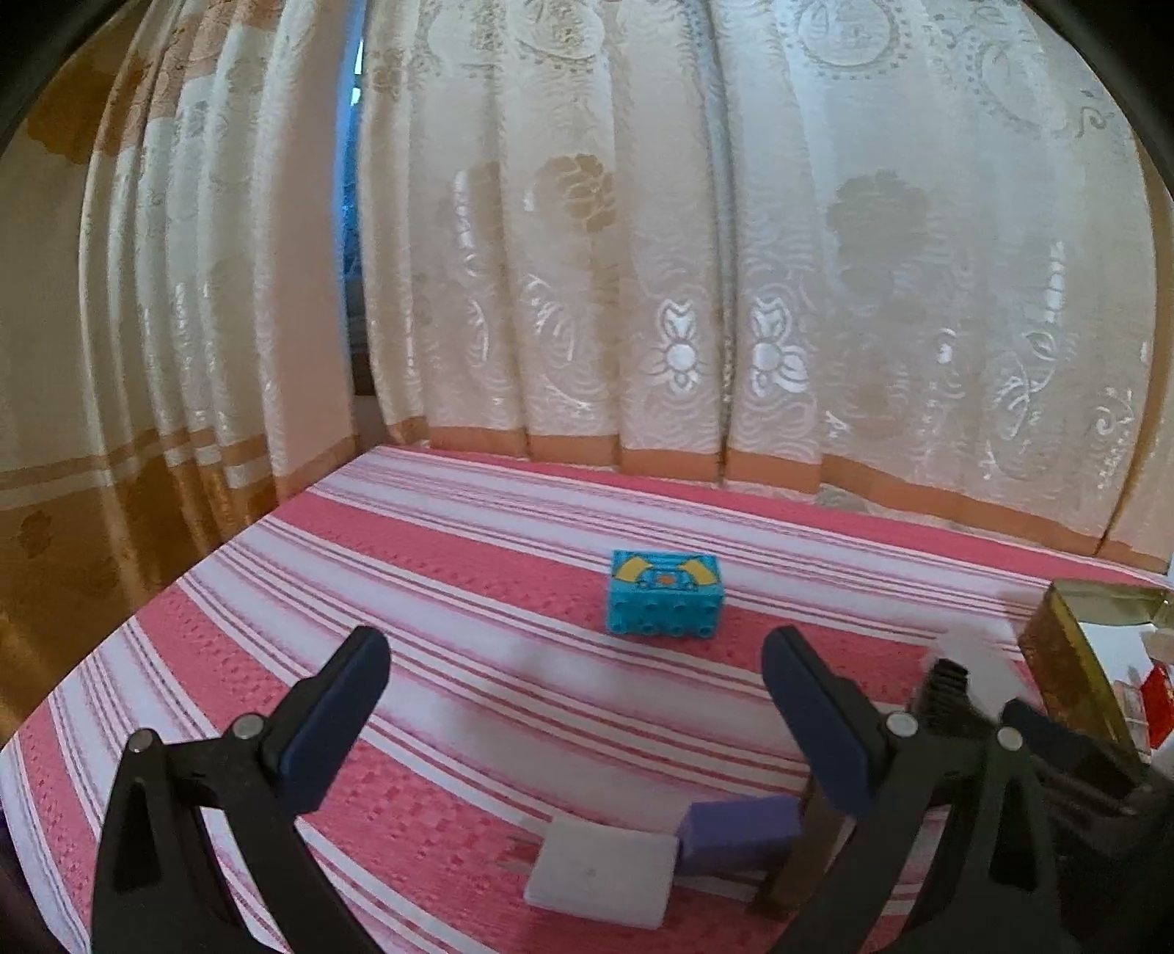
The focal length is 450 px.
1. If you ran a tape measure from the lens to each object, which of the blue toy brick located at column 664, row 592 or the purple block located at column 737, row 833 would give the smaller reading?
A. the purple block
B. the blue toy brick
A
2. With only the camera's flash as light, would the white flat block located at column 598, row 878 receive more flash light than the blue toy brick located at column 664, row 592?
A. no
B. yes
B
